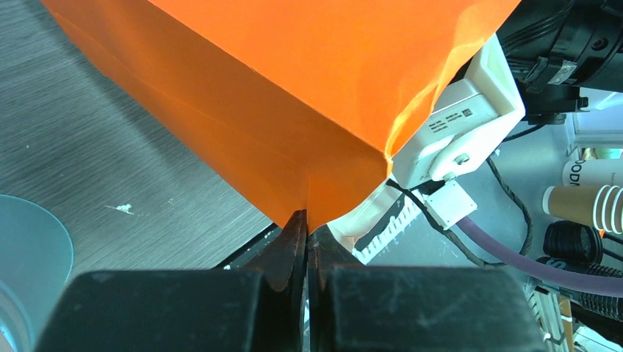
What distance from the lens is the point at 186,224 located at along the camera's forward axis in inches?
12.27

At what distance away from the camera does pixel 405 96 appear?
0.080 m

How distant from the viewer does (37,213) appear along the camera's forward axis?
0.250 meters

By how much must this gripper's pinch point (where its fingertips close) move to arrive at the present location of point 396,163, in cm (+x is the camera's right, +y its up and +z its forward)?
(4.4, 2.5, 0.4)

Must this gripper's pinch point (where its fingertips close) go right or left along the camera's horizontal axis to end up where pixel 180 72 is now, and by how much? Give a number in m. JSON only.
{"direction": "left", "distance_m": 0.050}

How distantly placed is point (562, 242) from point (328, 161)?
0.786 meters

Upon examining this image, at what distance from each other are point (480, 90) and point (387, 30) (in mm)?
67

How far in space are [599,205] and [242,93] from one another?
2.457 feet

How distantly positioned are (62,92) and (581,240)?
34.09 inches

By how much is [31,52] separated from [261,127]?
0.248 m

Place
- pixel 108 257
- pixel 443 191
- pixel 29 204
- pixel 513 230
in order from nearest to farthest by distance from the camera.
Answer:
pixel 443 191 → pixel 29 204 → pixel 108 257 → pixel 513 230

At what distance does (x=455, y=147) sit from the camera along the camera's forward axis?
130mm

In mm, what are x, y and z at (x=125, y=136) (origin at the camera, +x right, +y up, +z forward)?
(-163, 37, 277)

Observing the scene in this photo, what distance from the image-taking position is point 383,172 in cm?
8.3

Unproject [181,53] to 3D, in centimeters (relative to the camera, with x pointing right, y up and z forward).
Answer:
(-4.7, 4.5, 11.4)

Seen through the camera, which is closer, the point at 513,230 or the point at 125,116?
the point at 125,116

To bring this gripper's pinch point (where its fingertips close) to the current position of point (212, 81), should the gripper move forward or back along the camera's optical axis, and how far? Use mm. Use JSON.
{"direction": "back", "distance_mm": 37}

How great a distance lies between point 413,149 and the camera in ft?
0.438

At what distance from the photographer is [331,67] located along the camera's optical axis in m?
0.086

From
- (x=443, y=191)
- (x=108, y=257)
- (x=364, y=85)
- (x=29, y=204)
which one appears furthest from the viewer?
(x=108, y=257)

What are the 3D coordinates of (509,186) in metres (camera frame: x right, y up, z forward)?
(0.378, -0.016, 0.601)

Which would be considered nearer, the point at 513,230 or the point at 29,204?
the point at 29,204

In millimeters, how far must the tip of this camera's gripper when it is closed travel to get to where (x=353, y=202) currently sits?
51

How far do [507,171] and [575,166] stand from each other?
0.231 metres

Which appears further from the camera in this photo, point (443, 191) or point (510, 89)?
point (443, 191)

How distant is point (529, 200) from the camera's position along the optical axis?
0.644m

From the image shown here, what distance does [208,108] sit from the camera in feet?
0.426
